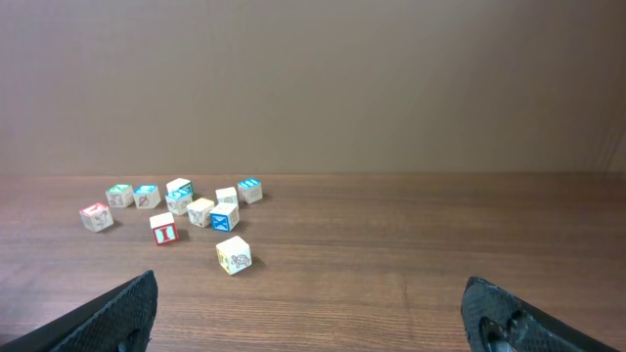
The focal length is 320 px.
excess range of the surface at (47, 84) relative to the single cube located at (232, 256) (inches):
9
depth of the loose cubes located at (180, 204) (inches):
20
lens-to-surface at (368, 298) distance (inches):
13
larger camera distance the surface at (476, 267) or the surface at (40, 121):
surface at (40, 121)
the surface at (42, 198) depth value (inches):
23
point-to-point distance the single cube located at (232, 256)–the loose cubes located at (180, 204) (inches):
7
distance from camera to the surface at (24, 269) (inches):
16
